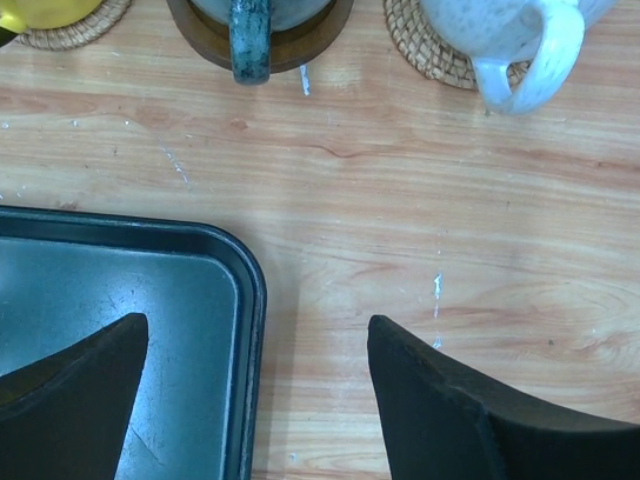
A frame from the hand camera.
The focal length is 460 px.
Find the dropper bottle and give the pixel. not in the image
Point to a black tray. (44, 294)
